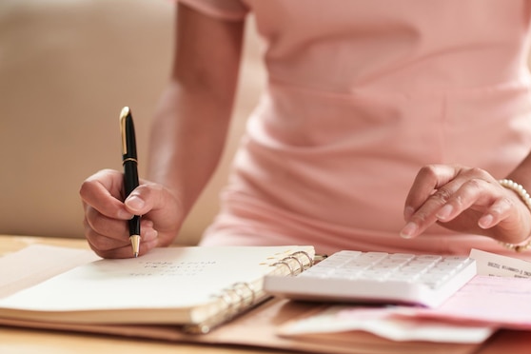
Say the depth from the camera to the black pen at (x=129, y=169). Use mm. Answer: Maybe 1168 mm.
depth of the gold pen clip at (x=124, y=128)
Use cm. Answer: Approximately 120.0 cm.
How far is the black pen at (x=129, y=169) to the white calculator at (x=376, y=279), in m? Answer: It comes to 0.313 m.
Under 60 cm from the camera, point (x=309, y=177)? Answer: No.
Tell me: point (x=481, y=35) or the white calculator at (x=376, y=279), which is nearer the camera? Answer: Should be the white calculator at (x=376, y=279).
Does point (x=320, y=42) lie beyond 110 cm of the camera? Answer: Yes.
